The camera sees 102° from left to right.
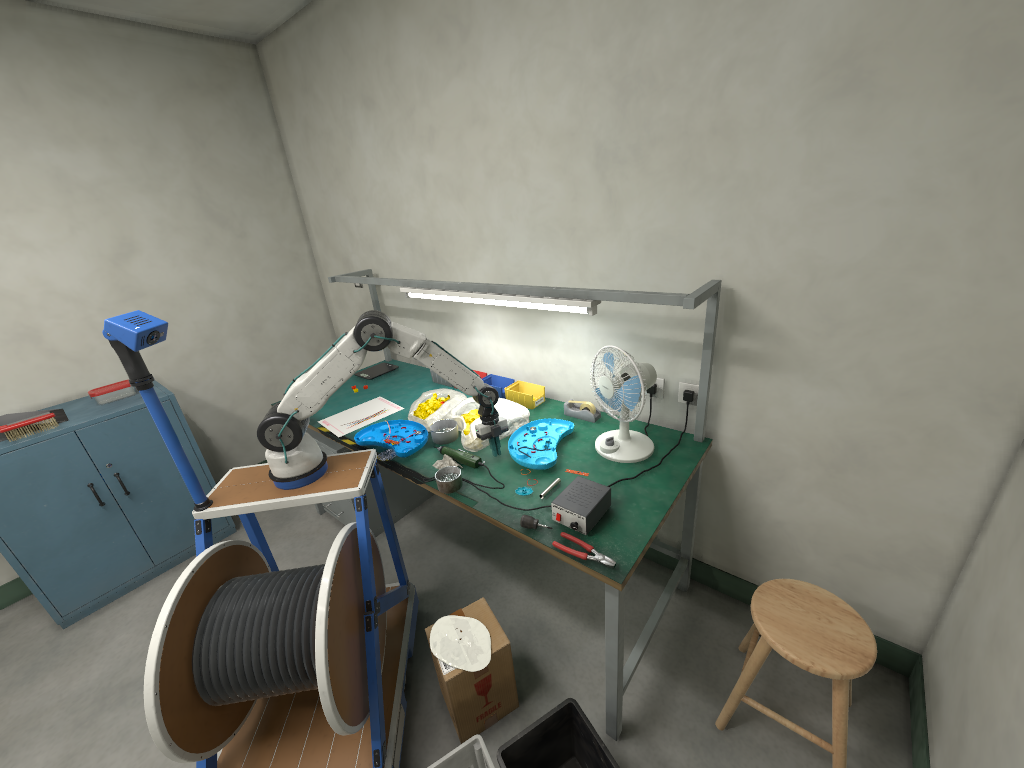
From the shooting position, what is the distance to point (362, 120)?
209.8 cm

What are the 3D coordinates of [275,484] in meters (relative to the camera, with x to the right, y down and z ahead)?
(-0.770, 0.327, 1.343)

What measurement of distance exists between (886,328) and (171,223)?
3.212 m

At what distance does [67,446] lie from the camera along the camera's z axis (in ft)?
5.916

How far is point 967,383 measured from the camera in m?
1.059

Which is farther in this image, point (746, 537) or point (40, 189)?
point (40, 189)

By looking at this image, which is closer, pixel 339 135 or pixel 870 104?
pixel 870 104

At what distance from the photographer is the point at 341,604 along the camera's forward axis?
3.768 feet

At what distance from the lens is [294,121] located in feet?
8.091

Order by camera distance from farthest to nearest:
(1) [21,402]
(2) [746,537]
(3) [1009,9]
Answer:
(1) [21,402] > (2) [746,537] > (3) [1009,9]

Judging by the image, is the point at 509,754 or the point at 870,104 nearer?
the point at 870,104

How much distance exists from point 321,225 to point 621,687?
290.3 centimetres

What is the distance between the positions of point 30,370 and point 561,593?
2731 mm

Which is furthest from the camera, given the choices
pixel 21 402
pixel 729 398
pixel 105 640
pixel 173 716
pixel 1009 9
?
pixel 21 402

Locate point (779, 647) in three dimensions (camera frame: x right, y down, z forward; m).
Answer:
(0.723, 0.712, 1.114)

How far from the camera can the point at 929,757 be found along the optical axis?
3.702 ft

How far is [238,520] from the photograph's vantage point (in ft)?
8.245

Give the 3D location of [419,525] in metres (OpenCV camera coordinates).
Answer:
(-0.522, 0.798, 2.325)

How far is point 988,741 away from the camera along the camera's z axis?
87.2 centimetres

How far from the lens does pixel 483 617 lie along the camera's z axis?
4.578ft

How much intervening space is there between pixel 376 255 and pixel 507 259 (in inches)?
39.70

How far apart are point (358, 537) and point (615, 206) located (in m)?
1.406

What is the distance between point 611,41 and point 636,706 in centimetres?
217.1
